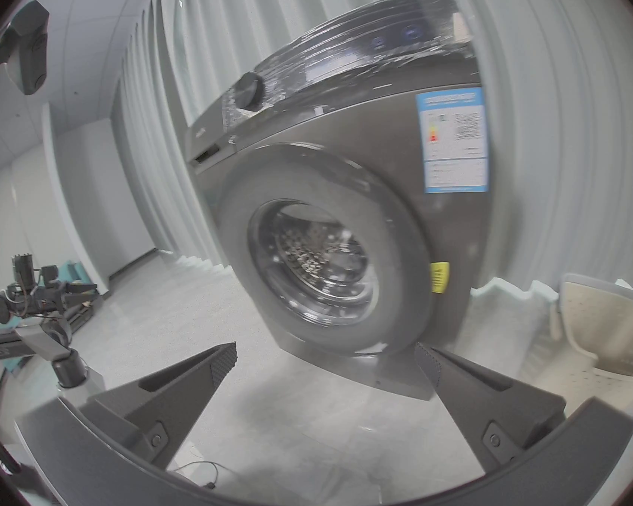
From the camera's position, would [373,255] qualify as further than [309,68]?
Yes

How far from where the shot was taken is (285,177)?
30.9 centimetres

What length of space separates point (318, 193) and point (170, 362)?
3.738 ft

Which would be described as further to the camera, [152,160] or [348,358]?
[152,160]

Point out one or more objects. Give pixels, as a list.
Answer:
- cream perforated laundry basket (608,326)

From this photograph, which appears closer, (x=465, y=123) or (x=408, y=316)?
(x=465, y=123)

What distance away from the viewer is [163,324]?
3.622 feet

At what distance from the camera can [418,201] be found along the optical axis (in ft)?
0.703

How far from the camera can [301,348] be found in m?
0.623

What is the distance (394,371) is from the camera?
0.421m

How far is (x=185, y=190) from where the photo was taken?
1.273 meters

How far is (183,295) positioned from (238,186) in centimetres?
147.6

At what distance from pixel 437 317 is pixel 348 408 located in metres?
0.449

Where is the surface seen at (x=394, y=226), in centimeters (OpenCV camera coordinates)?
(10.8, -3.7, 25.3)

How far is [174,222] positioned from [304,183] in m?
2.037

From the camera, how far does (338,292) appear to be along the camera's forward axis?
505mm

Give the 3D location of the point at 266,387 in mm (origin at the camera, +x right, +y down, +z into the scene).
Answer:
(-188, 503, 625)

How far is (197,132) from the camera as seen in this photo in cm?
35.3
